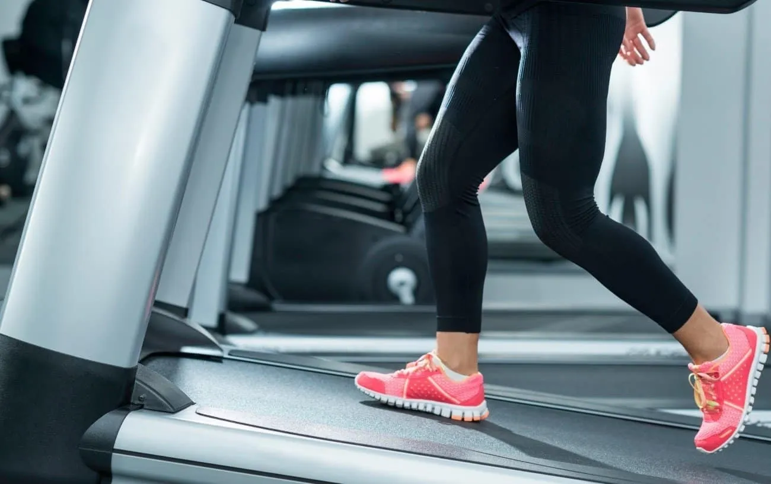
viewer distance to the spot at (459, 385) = 228 centimetres.
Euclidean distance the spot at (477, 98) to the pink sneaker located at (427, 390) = 57 centimetres.
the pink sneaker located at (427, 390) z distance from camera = 230 centimetres.
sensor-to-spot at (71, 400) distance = 205 centimetres.
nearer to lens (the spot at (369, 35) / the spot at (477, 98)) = The spot at (477, 98).
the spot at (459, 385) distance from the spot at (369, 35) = 104 centimetres.
